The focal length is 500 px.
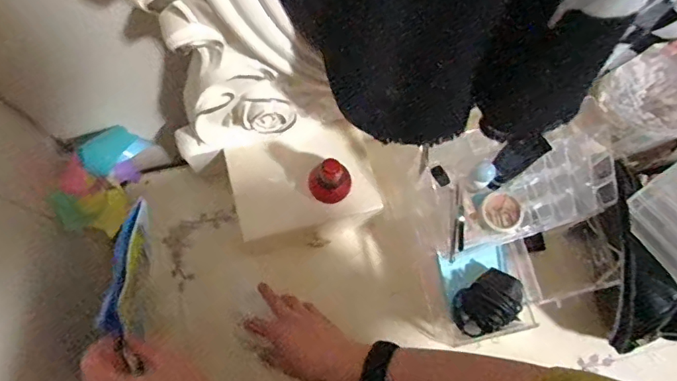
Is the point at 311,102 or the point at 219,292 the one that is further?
the point at 219,292

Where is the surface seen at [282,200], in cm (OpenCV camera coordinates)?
(-7.1, 1.2, 63.7)

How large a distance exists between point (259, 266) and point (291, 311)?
11.7cm

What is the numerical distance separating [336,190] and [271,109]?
0.126m

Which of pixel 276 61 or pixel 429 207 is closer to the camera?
pixel 276 61

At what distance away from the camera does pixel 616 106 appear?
604 mm

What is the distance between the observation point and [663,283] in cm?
61.4

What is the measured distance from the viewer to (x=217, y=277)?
688mm

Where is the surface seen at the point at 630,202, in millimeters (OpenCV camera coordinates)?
(336, 14, 577)

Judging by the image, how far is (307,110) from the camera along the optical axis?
615 millimetres

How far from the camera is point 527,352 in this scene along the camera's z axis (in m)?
0.673

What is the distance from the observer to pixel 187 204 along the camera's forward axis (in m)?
0.708

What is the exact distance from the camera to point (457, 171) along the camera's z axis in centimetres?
60.3

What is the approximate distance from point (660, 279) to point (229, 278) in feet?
1.811

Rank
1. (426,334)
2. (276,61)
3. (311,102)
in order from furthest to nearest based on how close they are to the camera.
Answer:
(426,334) > (311,102) > (276,61)

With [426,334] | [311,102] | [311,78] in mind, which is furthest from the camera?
[426,334]

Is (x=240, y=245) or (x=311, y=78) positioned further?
(x=240, y=245)

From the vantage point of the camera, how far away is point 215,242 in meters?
0.700

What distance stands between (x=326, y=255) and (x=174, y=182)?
0.239m

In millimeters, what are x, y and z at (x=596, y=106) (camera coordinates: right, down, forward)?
(318, -104, 615)

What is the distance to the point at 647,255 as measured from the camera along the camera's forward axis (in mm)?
616

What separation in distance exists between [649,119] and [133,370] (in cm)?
62.3

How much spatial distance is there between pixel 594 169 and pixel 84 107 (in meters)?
0.595
